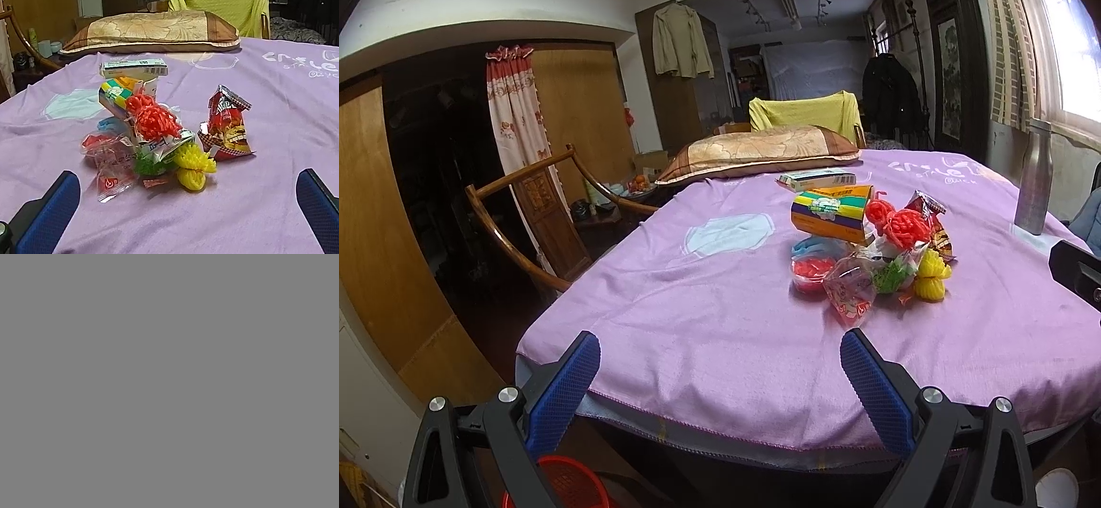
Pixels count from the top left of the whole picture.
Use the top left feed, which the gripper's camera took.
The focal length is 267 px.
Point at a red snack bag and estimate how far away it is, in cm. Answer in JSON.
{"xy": [227, 132], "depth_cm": 36.8}
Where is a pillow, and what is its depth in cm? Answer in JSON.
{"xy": [150, 33], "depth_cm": 84.1}
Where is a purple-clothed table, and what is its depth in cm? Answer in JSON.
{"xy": [232, 235], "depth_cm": 23.8}
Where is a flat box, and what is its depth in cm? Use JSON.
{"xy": [134, 66], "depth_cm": 41.5}
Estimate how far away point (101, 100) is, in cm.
38.6
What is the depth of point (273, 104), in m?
0.502
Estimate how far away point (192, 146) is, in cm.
31.0
